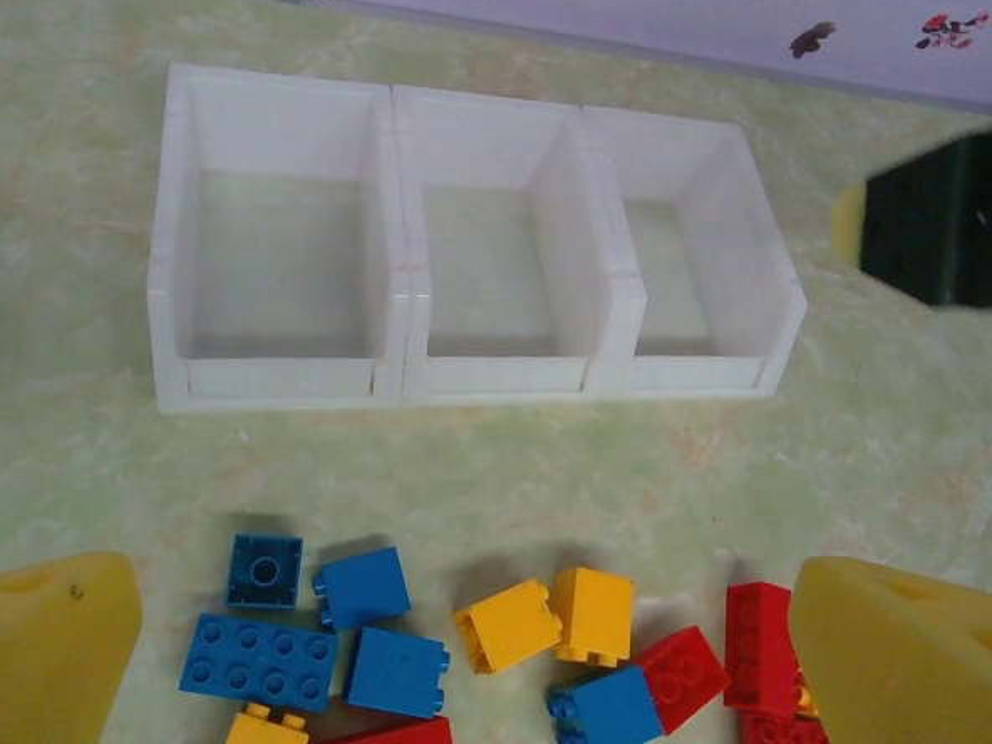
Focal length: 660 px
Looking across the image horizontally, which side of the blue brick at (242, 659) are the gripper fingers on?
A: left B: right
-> B
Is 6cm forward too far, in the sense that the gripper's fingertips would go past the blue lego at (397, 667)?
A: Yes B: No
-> B
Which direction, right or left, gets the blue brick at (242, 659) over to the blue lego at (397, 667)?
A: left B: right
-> B
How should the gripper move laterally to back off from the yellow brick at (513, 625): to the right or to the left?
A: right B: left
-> B
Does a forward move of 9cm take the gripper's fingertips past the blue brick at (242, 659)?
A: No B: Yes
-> A
